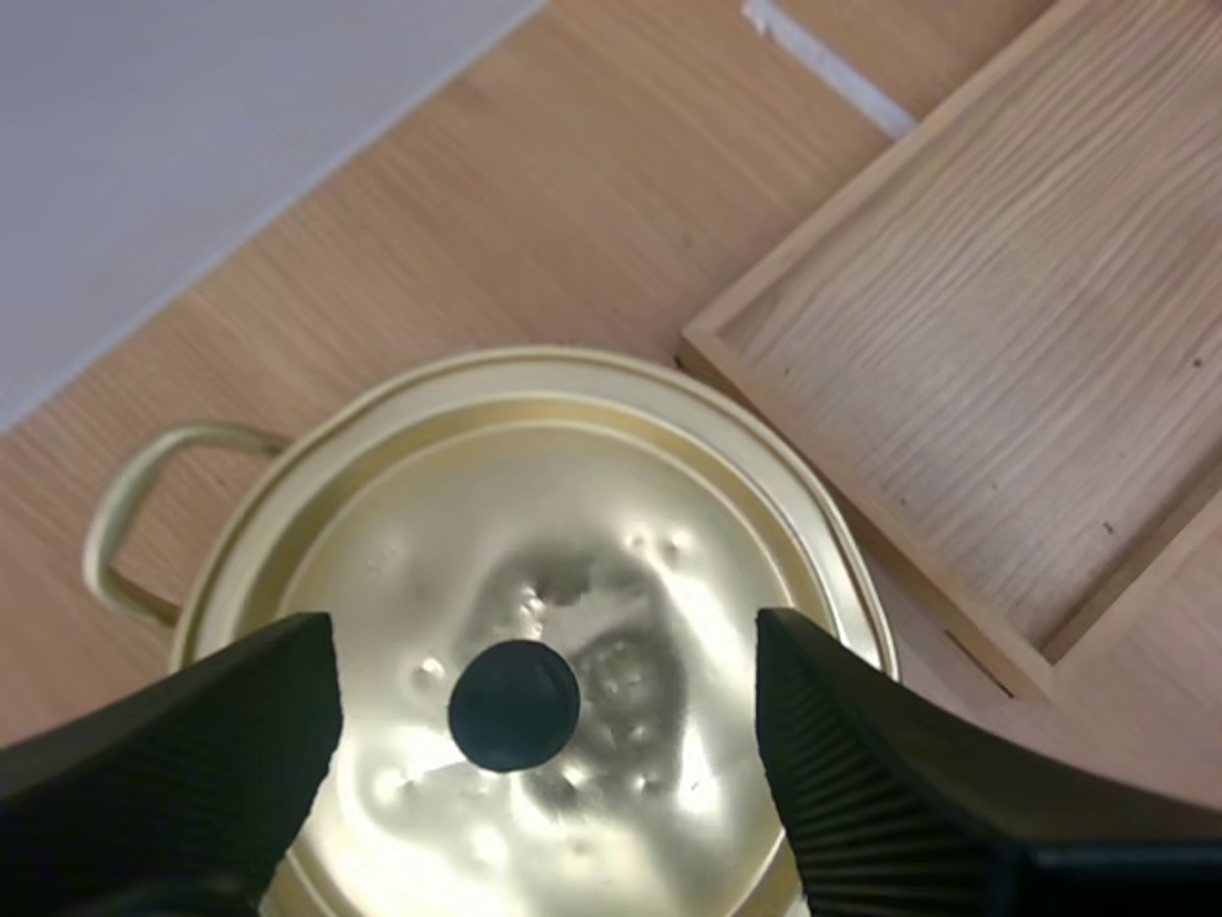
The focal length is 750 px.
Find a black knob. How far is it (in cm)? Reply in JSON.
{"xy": [512, 705], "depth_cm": 14.5}
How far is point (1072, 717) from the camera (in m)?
0.237
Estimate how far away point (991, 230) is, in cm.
26.6
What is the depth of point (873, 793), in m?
0.073
